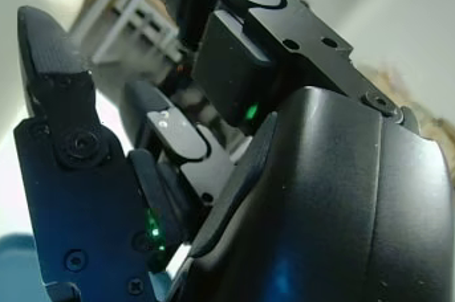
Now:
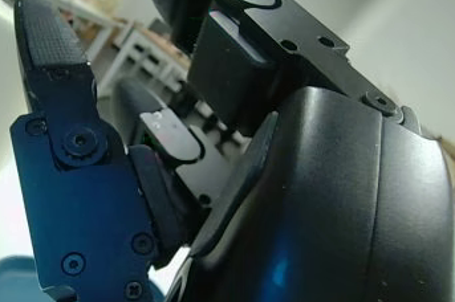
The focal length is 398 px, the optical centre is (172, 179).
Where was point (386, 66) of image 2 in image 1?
[392, 44]
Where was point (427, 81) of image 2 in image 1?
[433, 61]
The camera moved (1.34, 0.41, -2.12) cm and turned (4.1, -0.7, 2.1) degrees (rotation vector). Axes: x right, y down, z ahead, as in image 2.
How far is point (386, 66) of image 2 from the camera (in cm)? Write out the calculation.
Same point in image 1: (392, 44)
Lens distortion: small
Without the rotation = (392, 44) rotated by (-4.1, 0.7, -2.1) degrees = (389, 66)
Disparity in x = 389 - 386 = 3 px, too small to triangulate
Estimated depth: about 366.7 cm
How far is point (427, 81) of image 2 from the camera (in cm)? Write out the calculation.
Same point in image 1: (433, 61)
Lens distortion: small
Without the rotation = (433, 61) rotated by (-4.1, 0.7, -2.1) degrees = (431, 81)
Disparity in x = 431 - 427 = 4 px, too small to triangulate
Estimated depth: about 355.3 cm
